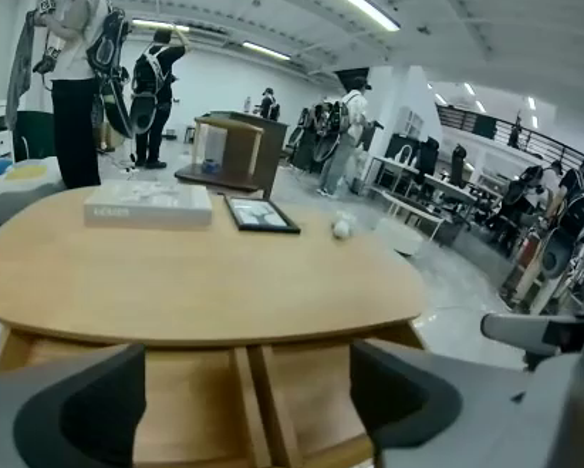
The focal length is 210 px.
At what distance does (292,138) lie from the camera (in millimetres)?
4626

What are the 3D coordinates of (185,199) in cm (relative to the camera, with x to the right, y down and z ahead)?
(-23.8, -7.9, 44.3)

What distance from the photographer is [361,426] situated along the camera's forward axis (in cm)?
27.4

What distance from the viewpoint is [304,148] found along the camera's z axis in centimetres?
446.8

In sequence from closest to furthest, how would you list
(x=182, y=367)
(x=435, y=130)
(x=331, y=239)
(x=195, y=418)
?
(x=195, y=418), (x=182, y=367), (x=331, y=239), (x=435, y=130)

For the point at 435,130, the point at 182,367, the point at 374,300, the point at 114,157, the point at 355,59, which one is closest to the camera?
the point at 182,367

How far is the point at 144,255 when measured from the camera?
0.962ft

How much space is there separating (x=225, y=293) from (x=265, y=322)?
70 millimetres

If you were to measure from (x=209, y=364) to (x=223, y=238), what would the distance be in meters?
0.239

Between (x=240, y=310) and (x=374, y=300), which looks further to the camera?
(x=374, y=300)

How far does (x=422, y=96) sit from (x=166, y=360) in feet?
22.279

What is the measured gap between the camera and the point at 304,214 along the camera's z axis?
0.695 m

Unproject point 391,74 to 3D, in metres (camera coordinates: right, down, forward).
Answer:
(1.984, -2.973, 3.496)

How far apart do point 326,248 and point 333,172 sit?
278.5cm

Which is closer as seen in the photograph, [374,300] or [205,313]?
[205,313]

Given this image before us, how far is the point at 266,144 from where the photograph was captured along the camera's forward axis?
156.3 centimetres

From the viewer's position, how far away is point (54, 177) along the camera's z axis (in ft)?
2.917

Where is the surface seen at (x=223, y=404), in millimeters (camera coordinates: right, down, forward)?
(-85, 238, 238)

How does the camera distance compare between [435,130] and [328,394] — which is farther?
[435,130]

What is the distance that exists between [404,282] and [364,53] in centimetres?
512.4

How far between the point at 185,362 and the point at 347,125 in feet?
10.101

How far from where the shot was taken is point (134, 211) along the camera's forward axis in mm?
352

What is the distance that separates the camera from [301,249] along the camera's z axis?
0.477 meters
